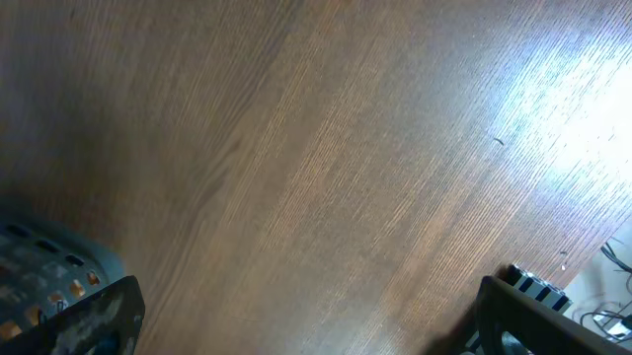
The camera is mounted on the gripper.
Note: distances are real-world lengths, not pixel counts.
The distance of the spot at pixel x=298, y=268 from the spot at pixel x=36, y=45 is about 381 millimetres.
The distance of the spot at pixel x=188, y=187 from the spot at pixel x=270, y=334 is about 209 millimetres.
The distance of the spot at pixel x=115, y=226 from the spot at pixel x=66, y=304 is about 102 millimetres.
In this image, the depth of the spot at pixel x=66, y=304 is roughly 311 millimetres.
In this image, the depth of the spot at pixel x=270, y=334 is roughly 400 millimetres.
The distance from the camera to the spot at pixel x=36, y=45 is 347 millimetres.
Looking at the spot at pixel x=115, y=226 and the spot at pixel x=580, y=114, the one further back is the spot at pixel x=115, y=226.
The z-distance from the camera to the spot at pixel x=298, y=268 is 372 millimetres.
